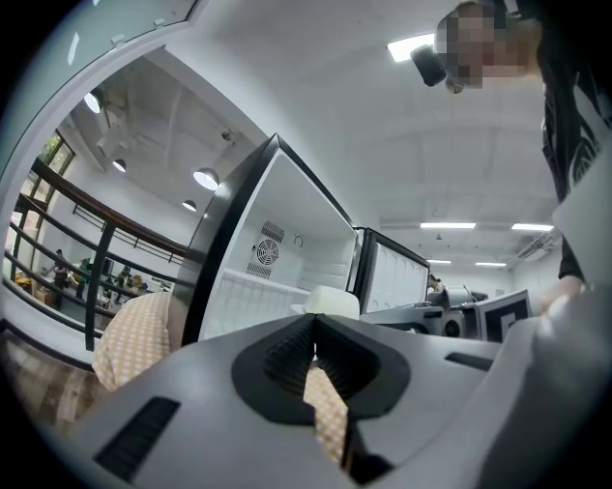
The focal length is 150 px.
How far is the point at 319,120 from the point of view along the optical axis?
72.11 inches

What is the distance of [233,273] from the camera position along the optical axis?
0.243m

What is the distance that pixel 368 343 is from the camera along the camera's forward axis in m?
0.062

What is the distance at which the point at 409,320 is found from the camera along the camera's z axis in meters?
0.138

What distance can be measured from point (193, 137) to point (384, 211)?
4.745 meters

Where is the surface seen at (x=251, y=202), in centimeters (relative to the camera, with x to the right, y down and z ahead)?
(-8.4, -6.6, 21.6)

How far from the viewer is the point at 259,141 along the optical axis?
1.244 metres

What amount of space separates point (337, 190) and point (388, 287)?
2200 millimetres

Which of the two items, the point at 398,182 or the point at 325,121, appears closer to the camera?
the point at 325,121

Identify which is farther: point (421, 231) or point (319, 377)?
point (421, 231)

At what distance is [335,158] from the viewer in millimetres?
2258

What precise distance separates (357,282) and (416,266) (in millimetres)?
331

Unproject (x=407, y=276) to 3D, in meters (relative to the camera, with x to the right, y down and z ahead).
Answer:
(0.408, 0.131, 0.510)

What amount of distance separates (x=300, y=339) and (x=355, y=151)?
10.477 ft

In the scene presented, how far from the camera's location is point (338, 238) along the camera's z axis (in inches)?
20.78

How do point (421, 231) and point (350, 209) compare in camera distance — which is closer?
point (350, 209)

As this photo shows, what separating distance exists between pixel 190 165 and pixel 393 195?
452.6 cm

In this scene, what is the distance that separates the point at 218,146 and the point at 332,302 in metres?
3.406

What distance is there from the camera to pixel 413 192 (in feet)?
9.172

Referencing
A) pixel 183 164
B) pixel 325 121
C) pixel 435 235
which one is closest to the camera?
pixel 325 121

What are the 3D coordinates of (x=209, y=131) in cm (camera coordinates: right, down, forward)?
(-176.6, -204.2, 198.6)

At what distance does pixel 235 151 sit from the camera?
2402mm

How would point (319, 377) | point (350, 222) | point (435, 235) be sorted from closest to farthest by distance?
point (319, 377), point (350, 222), point (435, 235)
